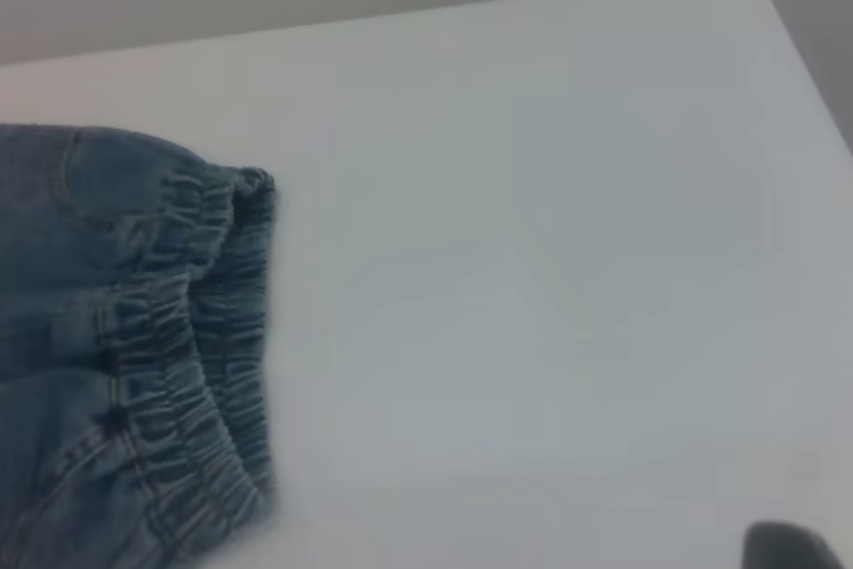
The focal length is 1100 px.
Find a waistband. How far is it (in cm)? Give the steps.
Location: (205, 350)
Edge pixels: (114, 359), (259, 360)
Size in pixels = sqrt((259 - 114)^2 + (360 - 359)^2) = 145 px
Actual size: about 7.1 cm
Depth = focal length * actual size / size in pixels = 1100 * 7.1 / 145 = 53.9 cm
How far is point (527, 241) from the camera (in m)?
0.58
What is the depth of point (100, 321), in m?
0.55
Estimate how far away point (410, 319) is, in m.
0.56
